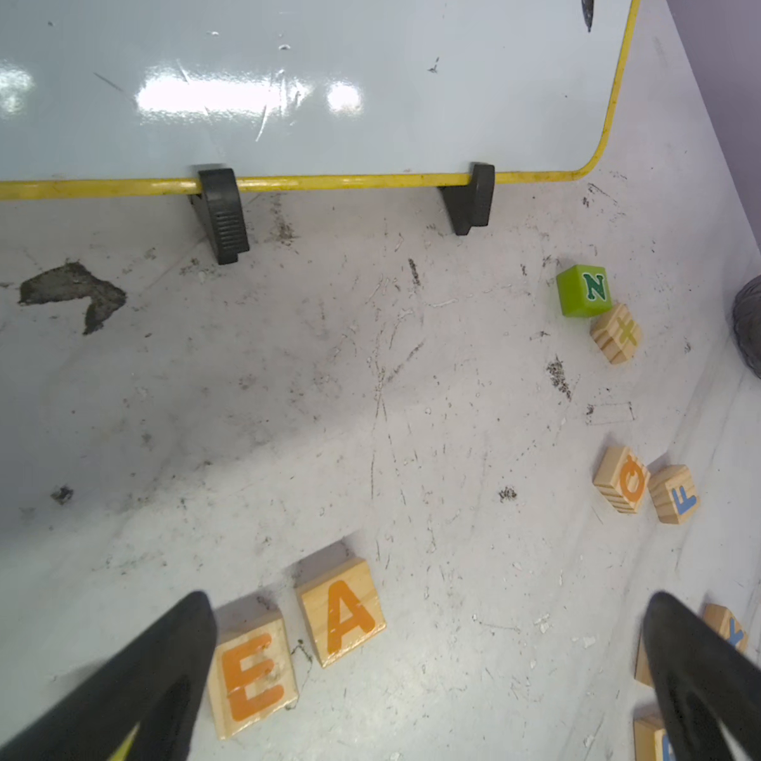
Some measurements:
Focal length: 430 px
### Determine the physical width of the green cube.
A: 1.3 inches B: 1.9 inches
A

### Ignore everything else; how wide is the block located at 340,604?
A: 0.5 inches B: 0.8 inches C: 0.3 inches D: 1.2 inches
D

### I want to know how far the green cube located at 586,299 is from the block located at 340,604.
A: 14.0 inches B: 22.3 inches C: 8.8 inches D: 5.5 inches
C

